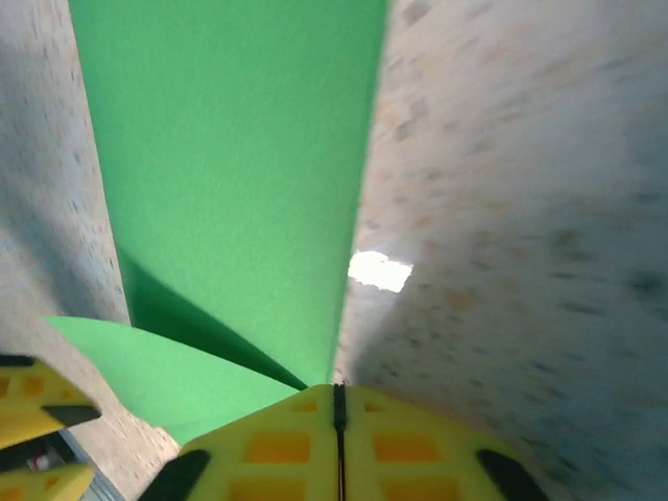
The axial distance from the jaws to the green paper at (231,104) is 1.0 in.
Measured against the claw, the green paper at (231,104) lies left.
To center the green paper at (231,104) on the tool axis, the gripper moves 0.9 in to the left and 2.5 in up.
